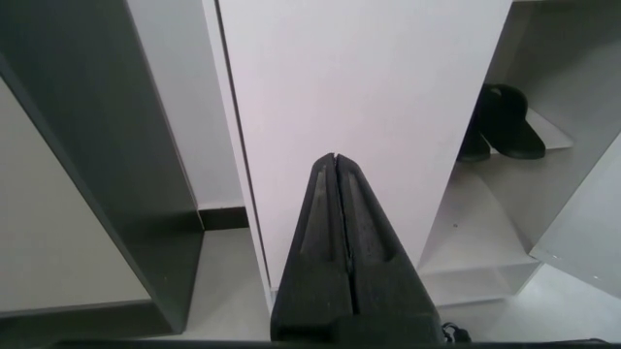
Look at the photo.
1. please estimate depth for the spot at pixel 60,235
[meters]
Roughly 0.41 meters.
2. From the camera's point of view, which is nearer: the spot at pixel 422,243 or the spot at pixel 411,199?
The spot at pixel 411,199 is nearer.
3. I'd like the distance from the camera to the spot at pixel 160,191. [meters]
About 0.58 meters.
